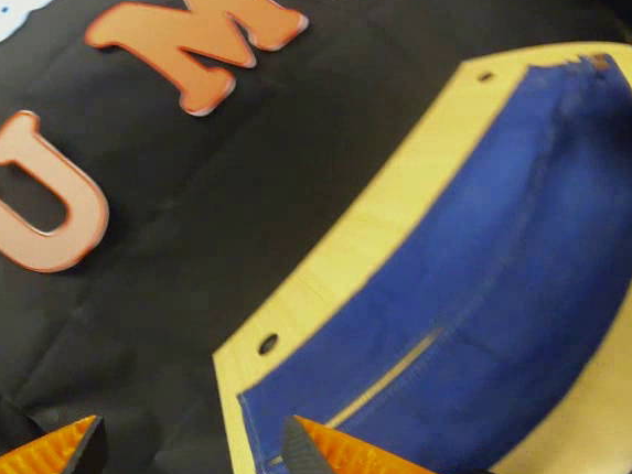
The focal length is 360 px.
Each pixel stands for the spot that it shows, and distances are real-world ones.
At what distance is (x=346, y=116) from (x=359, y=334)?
51.3 centimetres

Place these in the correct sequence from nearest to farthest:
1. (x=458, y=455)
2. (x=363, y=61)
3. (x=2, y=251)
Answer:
(x=458, y=455) → (x=2, y=251) → (x=363, y=61)

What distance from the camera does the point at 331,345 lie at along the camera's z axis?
1.791 feet

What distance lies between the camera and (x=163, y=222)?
64.3cm

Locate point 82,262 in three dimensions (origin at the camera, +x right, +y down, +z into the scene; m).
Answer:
(-0.453, 0.052, 0.579)

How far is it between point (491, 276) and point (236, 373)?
0.535 meters

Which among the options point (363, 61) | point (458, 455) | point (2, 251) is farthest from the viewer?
point (363, 61)

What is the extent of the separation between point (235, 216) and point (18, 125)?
490mm

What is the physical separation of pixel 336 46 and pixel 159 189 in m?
0.531

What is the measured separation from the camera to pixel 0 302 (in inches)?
18.95

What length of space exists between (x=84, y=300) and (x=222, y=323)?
1.048 feet

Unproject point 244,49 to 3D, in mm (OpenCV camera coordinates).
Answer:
(-104, -429, 609)

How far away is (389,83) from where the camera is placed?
2.511ft

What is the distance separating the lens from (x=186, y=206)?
25.87 inches

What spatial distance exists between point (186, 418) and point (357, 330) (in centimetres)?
51.5

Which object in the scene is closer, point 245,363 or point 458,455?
point 458,455

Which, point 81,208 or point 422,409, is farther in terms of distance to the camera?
point 81,208

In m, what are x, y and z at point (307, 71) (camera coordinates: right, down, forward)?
(0.012, -0.396, 0.681)

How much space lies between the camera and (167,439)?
0.653 metres

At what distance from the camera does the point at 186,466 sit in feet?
2.052

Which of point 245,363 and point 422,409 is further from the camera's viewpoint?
point 245,363

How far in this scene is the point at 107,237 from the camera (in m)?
0.593

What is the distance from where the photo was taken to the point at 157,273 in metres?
0.662
